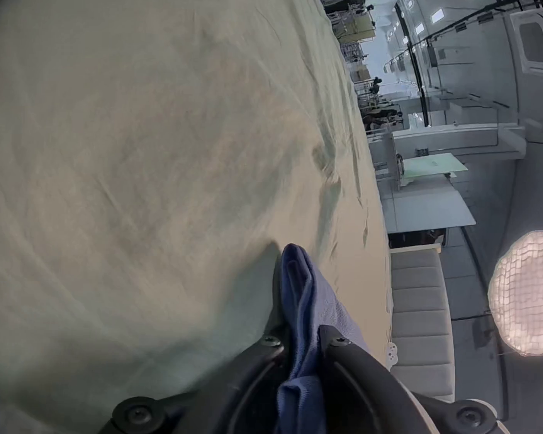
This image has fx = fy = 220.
Which one is more distant from the lens: the spot at pixel (394, 228) or the spot at pixel (442, 295)?
(1) the spot at pixel (394, 228) (2) the spot at pixel (442, 295)
-> (1)
Let me know the depth of the spot at pixel (406, 318).
(1) 1.0 m (2) 0.4 m (3) 0.6 m
-> (1)
I need to know: is the spot at pixel (386, 116) nearer the camera than the spot at pixel (400, 205) is?
(1) Yes (2) No
-> (2)
Which is closest to the camera between the spot at pixel (318, 149) and the spot at pixel (497, 221)?
(1) the spot at pixel (497, 221) (2) the spot at pixel (318, 149)
-> (2)
Find the distance between the spot at pixel (442, 295) and the spot at pixel (318, 149).
(1) 1.2 m (2) 0.3 m (3) 2.4 m (4) 0.6 m
-> (1)
What is the true 3D distance from the spot at pixel (497, 221) to the spot at pixel (386, 116)?
(1) 5.7 m (2) 3.6 m
-> (1)
